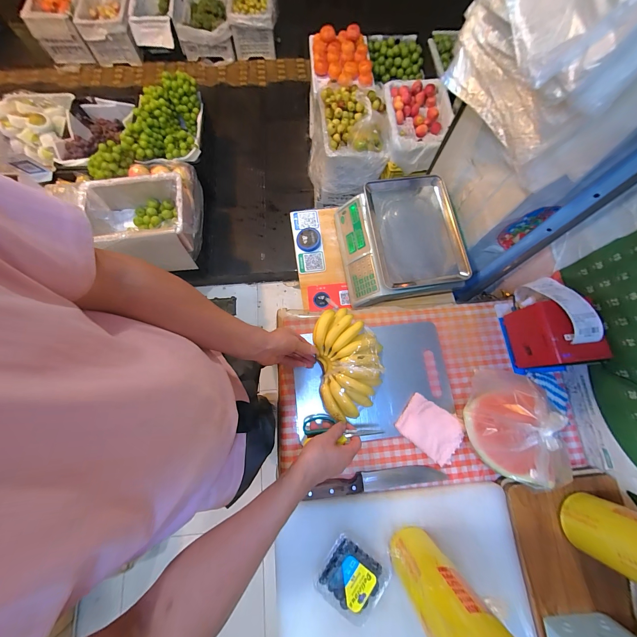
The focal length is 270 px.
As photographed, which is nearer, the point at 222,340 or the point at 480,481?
the point at 222,340

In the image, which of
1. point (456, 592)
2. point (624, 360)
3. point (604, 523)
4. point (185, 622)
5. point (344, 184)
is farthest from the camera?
point (344, 184)

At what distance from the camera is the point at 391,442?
22.28 inches

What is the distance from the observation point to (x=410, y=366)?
616 mm

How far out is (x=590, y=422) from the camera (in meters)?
0.567

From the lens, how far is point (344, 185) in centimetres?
127.4

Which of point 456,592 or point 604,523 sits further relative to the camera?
point 604,523

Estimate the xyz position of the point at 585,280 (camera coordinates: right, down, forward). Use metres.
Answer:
(0.546, -0.077, 0.550)

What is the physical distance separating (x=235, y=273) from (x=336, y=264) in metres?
0.836

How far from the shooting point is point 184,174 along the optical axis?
4.360 ft

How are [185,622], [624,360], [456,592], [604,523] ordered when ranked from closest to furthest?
[185,622]
[456,592]
[604,523]
[624,360]

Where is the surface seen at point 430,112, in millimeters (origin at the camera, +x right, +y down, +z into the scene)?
(498, -918, 1202)

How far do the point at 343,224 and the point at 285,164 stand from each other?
1248 mm

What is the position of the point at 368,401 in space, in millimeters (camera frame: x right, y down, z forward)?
(105, 174, 563)

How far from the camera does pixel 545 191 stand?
1.767 ft

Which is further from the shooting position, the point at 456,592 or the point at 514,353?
the point at 514,353

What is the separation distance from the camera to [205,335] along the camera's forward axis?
0.417 metres

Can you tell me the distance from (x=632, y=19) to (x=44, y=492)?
2.180ft

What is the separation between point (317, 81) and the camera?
4.466ft

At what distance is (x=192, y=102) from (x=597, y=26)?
182.8cm

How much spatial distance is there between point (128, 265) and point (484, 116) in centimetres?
68.3

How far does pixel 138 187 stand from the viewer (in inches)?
46.65

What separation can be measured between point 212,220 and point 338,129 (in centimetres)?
86.0
